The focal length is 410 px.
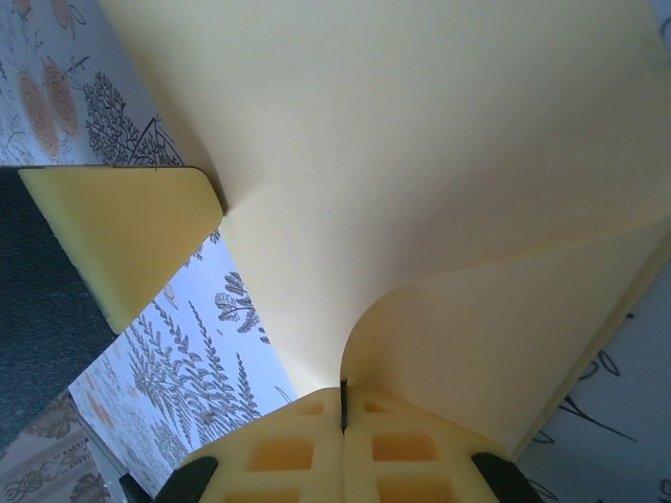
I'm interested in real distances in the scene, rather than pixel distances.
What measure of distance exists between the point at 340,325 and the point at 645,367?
0.185 feet

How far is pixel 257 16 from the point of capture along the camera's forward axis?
7.7 cm

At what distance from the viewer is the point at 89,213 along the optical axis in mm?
78

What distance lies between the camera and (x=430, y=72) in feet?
0.192

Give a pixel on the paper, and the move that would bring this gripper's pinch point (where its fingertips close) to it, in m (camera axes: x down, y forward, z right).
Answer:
(419, 157), offset (-0.050, -0.029, 0.012)

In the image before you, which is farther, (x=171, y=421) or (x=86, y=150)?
(x=171, y=421)

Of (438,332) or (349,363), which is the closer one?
(438,332)

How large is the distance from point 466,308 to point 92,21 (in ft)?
0.443

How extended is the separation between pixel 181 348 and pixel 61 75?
116 millimetres

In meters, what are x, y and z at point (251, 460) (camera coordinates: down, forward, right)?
(0.033, 0.064, -0.014)

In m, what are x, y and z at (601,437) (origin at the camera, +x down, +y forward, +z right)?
(0.028, 0.060, 0.039)

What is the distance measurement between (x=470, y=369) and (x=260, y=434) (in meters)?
0.038

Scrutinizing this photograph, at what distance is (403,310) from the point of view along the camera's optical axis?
7.8 centimetres

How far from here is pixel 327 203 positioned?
82mm

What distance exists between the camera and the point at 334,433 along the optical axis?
0.227 feet

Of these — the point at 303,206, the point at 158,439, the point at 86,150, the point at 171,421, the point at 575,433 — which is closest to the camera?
the point at 575,433

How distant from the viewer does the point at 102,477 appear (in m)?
0.581

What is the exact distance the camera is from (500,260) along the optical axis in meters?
0.061
